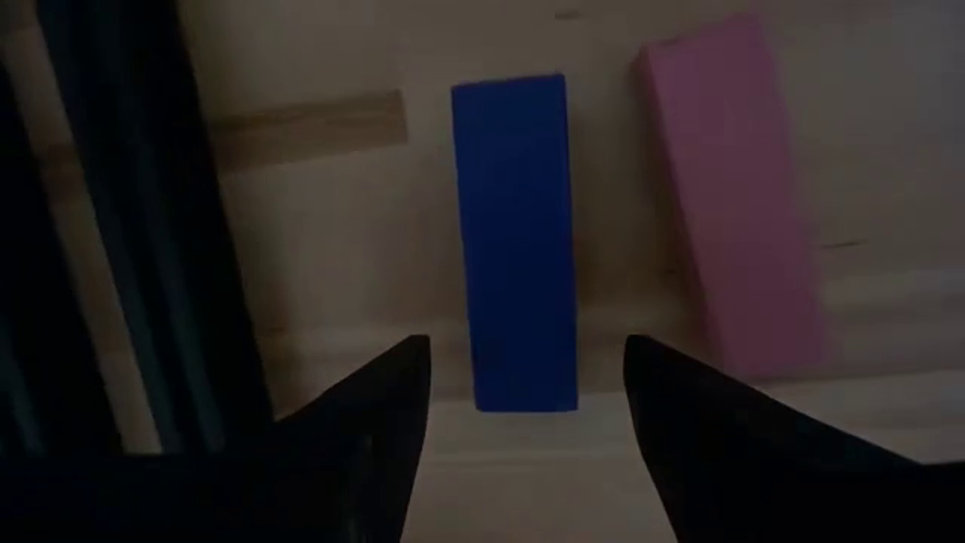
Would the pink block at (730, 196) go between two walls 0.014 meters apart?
No

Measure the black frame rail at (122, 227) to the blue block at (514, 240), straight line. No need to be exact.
0.11 meters

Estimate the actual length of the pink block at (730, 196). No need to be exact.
0.08 meters

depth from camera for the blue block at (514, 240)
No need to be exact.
0.11 meters

